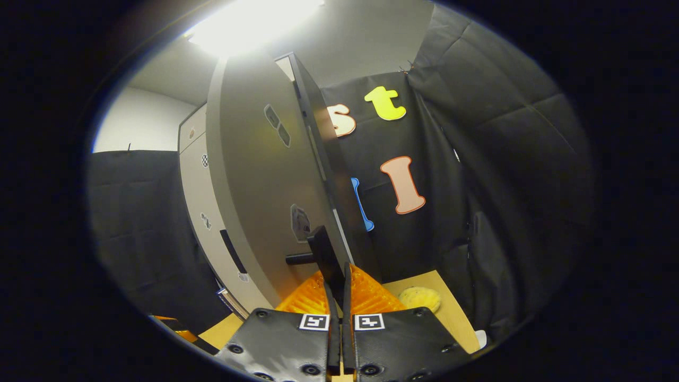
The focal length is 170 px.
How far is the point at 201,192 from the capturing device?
1.271 feet

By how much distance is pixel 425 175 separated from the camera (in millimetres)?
820

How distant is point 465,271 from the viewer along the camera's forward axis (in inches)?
27.79

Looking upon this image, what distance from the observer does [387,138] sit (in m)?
0.84

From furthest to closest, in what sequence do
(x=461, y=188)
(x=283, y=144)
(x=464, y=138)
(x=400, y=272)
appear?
(x=400, y=272) → (x=461, y=188) → (x=464, y=138) → (x=283, y=144)

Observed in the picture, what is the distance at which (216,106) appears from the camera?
3.55 inches

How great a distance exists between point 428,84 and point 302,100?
0.76 m

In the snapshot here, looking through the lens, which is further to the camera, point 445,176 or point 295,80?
point 445,176

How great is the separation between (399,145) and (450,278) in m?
0.94

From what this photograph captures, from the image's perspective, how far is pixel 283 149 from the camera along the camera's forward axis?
191 millimetres

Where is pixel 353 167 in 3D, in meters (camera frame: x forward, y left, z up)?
(0.844, -0.058, 0.151)

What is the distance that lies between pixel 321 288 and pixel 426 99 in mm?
1050

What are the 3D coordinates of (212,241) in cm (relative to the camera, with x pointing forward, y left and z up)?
(39.8, 39.5, -16.1)

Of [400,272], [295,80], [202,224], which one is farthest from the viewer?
[400,272]

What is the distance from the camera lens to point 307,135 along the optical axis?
30.8cm

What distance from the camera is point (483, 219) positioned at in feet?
2.10

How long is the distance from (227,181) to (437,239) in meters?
1.00

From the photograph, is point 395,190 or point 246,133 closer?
point 246,133

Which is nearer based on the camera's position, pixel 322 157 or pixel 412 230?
pixel 322 157

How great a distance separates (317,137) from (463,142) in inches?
27.12

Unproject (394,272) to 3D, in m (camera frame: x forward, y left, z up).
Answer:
(0.860, -0.308, -0.511)

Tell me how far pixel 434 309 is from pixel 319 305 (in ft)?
2.07

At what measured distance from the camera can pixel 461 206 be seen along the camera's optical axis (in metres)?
0.74
